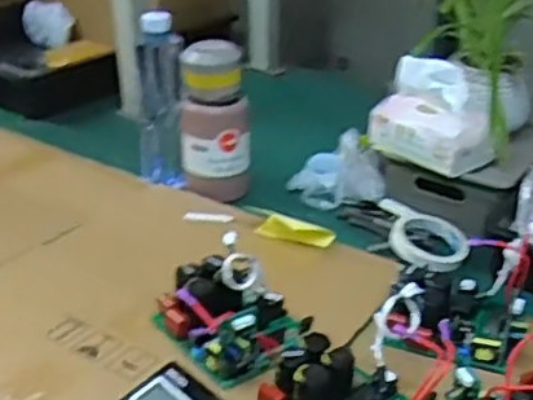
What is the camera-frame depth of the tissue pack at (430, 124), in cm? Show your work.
Edge pixels: (368, 118), (488, 118)
Real size across the line of sight ≈ 15.0 cm
Size in the image = 488 - 368 = 120 px
Focal length ≈ 780 px
Depth = focal length * real size / size in the image = 780 * 15.0 / 120 = 97.5 cm
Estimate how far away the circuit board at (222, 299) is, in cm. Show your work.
Edge pixels: (180, 265), (271, 367)
Real size across the line of sight ≈ 13.4 cm
Size in the image = sqrt((271 - 180)^2 + (367 - 265)^2) = 137 px
Depth = focal length * real size / size in the image = 780 * 13.4 / 137 = 76.3 cm
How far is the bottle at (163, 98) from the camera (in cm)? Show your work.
Edge pixels: (160, 9), (161, 184)
Real size across the line of sight ≈ 23.3 cm
Size in the image = sqrt((161 - 160)^2 + (184 - 9)^2) = 175 px
Depth = focal length * real size / size in the image = 780 * 23.3 / 175 = 103.9 cm
